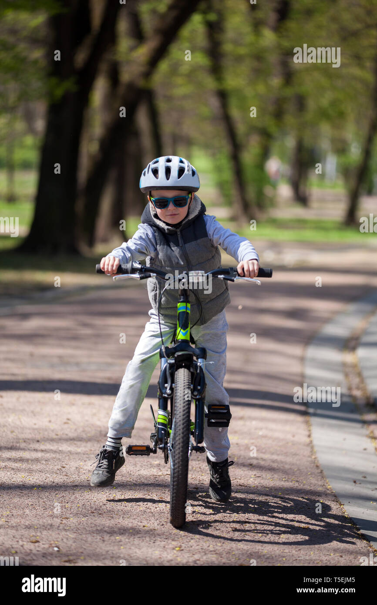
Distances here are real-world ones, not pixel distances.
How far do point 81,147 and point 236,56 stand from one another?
10405 mm

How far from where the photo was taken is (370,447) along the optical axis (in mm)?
5648

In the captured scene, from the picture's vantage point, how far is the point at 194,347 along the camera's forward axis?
13.5 ft

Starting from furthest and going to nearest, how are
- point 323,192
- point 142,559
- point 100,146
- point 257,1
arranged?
1. point 323,192
2. point 257,1
3. point 100,146
4. point 142,559

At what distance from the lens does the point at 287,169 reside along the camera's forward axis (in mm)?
70438

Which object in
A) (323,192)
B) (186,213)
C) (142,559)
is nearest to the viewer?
(142,559)

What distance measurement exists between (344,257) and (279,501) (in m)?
17.1

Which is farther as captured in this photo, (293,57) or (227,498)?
(293,57)

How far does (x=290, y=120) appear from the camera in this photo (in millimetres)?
31141

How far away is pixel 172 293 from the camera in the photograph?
13.4ft

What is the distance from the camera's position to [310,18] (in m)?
26.2

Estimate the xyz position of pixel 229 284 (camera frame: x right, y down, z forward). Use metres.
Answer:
(0.79, -0.35, 15.21)

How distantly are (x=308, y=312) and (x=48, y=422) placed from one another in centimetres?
722

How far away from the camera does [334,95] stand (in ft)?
98.4

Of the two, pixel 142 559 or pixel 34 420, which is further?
pixel 34 420

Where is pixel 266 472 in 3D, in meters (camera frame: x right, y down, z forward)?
(0.48, 1.05, 4.86)

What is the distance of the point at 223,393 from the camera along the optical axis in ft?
13.6

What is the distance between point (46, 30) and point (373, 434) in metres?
16.6

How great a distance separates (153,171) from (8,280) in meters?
9.83

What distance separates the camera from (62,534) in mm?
3680

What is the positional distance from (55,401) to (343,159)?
38.2 meters

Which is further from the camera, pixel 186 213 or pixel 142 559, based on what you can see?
pixel 186 213

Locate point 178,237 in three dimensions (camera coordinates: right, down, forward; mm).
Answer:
(-53, -334, 4070)
